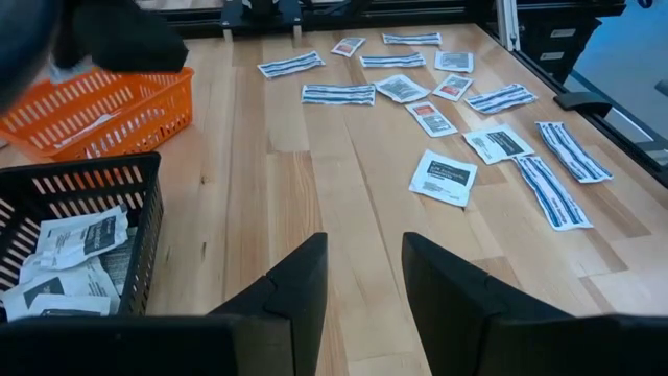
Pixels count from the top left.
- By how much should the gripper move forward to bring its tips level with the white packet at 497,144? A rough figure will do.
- In the pointing direction, the distance still to close between the jaws and the white packet at 497,144 is 252 mm.
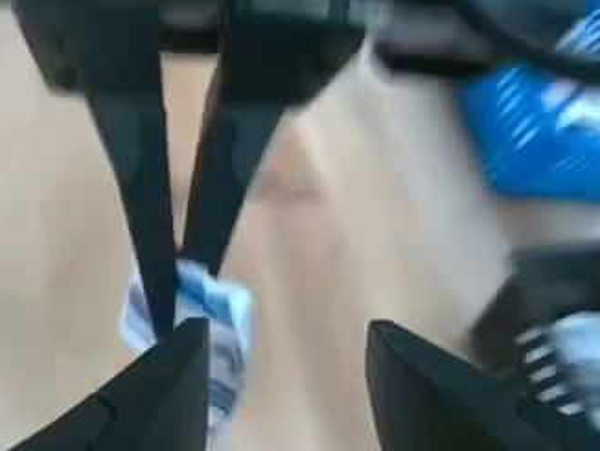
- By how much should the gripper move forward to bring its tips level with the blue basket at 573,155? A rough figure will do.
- In the pointing direction, the distance still to close between the jaws and the blue basket is 170 mm.
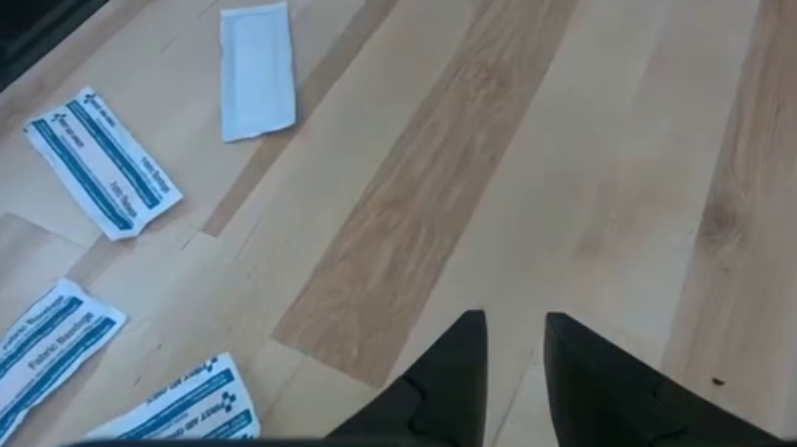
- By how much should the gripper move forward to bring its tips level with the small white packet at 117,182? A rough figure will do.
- In the pointing direction, the distance still to close between the jaws and the small white packet at 117,182 is 119 mm.
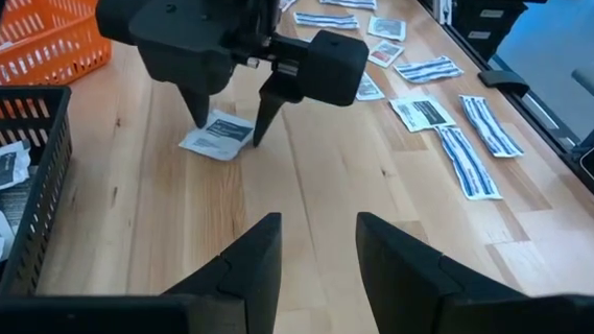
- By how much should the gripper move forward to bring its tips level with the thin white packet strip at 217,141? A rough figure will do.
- In the pointing direction, the distance still to close between the jaws and the thin white packet strip at 217,141 is 189 mm.
